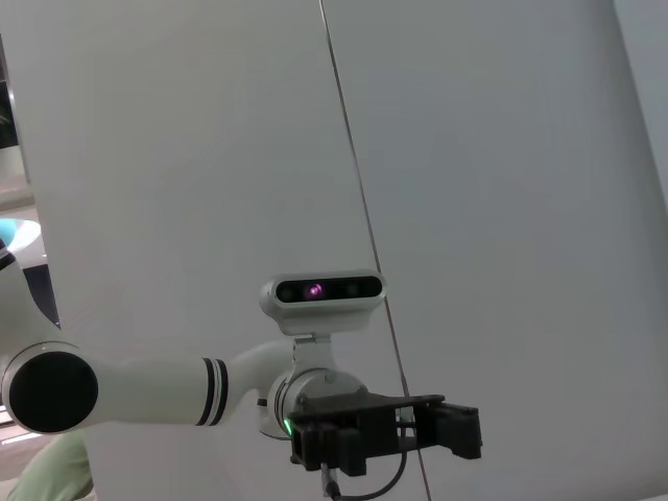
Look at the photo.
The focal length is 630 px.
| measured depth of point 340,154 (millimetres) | 672 |
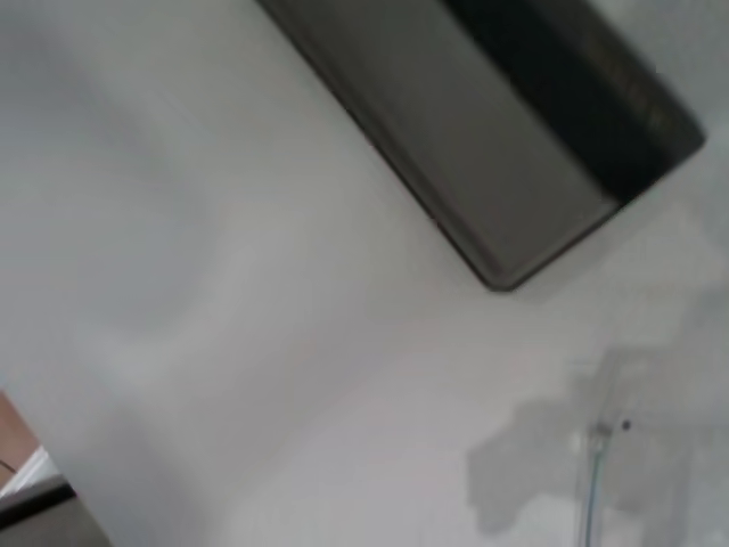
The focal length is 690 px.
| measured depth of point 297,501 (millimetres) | 263 |
